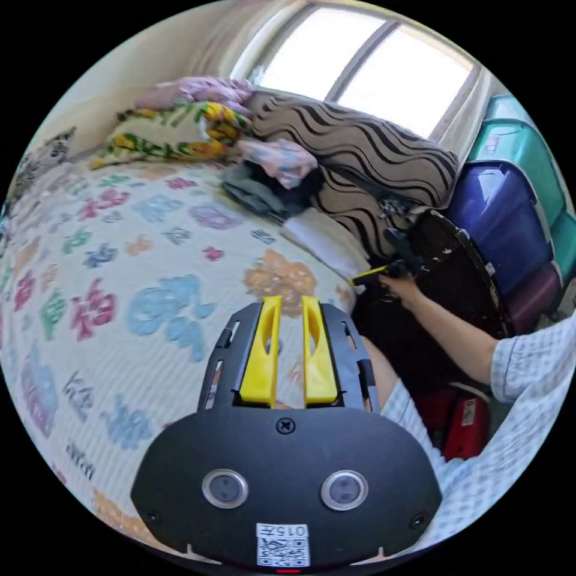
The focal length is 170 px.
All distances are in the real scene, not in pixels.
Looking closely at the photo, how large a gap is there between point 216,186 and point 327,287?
0.590 meters

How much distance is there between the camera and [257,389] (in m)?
0.062

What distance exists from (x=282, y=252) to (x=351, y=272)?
0.230 m

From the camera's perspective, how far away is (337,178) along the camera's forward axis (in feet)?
2.019

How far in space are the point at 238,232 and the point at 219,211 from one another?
0.121m

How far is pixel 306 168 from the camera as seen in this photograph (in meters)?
0.504

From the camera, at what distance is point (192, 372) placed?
192 mm

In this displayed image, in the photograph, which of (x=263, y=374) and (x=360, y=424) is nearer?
(x=360, y=424)

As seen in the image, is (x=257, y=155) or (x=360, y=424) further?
(x=257, y=155)

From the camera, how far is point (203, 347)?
0.218m

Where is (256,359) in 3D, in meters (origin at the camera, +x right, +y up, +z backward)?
(-0.017, -0.031, -0.075)

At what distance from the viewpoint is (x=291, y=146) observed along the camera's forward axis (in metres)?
0.478

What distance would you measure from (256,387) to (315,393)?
0.080 feet

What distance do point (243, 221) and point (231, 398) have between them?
482 mm

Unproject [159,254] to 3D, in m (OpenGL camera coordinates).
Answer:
(-0.272, 0.081, -0.278)

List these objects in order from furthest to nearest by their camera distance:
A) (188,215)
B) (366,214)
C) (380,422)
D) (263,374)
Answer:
1. (366,214)
2. (188,215)
3. (263,374)
4. (380,422)

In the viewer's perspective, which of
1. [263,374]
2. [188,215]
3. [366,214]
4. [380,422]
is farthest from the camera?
[366,214]

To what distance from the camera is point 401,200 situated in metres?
0.571

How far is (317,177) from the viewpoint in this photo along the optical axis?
574 millimetres

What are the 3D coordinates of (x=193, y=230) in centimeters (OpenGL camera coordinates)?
(-24.2, 15.6, -35.6)

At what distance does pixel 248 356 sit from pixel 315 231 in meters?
0.574

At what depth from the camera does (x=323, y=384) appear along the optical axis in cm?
6.4

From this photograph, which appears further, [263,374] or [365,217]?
[365,217]
